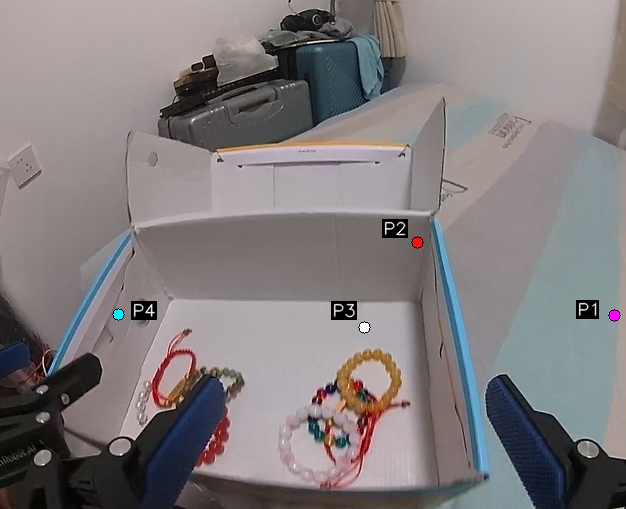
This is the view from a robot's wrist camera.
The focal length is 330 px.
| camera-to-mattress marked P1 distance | 28.9 centimetres |
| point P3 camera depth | 34.0 centimetres |
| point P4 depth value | 30.9 centimetres |
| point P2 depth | 30.5 centimetres |
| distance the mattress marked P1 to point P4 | 61.8 centimetres |
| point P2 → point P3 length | 10.8 centimetres |
